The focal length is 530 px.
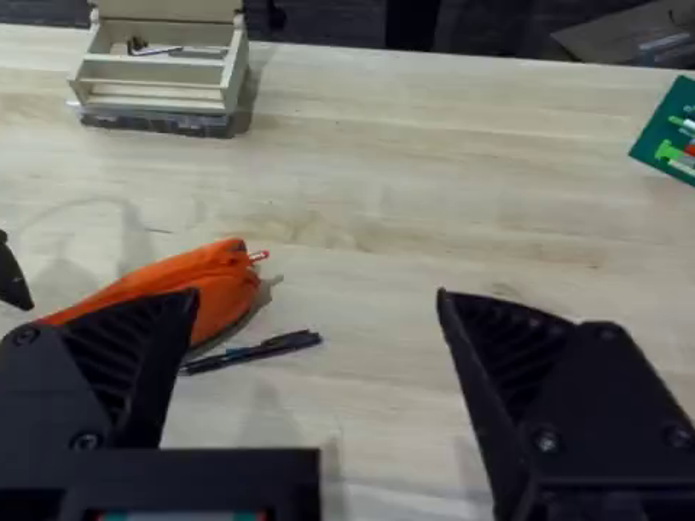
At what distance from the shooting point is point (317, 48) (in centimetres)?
71.3

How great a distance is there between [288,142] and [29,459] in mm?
560

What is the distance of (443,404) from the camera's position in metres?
0.49

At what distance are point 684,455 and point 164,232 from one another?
0.54 m

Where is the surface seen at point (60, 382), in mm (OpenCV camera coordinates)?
(-69, 29, 123)

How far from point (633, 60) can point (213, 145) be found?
1460mm

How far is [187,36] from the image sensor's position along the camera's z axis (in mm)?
633

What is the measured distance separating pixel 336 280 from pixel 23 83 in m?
0.51

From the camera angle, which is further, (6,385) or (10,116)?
(10,116)

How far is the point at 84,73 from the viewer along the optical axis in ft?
1.93

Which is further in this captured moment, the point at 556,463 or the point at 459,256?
the point at 459,256

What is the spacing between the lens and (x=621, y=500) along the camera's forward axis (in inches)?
4.07

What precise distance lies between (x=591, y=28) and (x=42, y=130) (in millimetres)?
1630

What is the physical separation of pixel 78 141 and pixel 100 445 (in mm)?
618

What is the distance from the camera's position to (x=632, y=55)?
1.60 metres

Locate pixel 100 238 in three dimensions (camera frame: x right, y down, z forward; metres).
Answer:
(-0.270, -0.025, 0.563)

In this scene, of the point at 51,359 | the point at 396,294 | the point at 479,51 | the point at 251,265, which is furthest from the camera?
the point at 479,51

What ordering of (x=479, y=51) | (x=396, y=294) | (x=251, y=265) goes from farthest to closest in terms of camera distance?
1. (x=479, y=51)
2. (x=396, y=294)
3. (x=251, y=265)

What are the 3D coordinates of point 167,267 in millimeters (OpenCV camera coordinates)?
(-158, 6, 456)

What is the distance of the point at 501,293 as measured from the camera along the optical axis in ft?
1.77

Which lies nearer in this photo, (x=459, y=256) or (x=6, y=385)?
(x=6, y=385)

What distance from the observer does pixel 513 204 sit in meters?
0.59

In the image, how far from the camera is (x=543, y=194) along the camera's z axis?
0.60m
